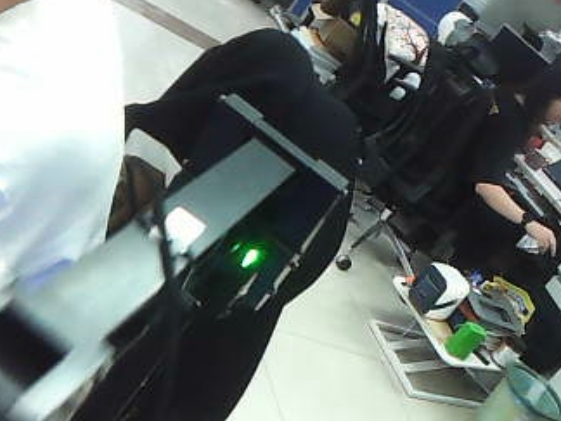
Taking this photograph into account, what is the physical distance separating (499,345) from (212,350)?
7.280 ft

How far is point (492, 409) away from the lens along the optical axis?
9.538 ft

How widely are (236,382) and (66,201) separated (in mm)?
336

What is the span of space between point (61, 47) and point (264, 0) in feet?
18.750

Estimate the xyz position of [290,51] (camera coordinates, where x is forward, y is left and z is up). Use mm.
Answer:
(1063, -13, 214)

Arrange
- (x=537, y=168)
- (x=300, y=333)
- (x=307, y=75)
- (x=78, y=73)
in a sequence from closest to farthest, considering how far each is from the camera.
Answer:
(x=78, y=73) → (x=307, y=75) → (x=300, y=333) → (x=537, y=168)

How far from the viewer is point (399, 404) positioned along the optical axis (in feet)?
9.290

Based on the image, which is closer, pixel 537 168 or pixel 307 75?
pixel 307 75

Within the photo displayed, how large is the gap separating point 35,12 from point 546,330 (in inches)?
107.83

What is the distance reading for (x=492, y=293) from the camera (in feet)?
9.911

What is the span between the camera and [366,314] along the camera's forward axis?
127.93 inches

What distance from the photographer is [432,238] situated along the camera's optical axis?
153.22 inches

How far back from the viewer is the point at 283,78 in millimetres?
1018

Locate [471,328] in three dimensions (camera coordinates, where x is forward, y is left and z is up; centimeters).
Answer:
(282.6, -70.1, -43.5)

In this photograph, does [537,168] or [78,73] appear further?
[537,168]

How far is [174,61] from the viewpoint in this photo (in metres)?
4.455

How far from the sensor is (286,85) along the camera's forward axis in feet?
3.323

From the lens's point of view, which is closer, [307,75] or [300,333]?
[307,75]

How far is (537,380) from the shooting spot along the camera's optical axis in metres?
2.973

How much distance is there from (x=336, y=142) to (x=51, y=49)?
361 mm

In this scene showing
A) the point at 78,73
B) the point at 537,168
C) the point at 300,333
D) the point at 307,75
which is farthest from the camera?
the point at 537,168

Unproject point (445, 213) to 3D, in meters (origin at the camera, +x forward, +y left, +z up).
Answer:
(3.721, -0.793, -0.017)

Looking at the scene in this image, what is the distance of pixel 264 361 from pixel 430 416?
2.435 feet
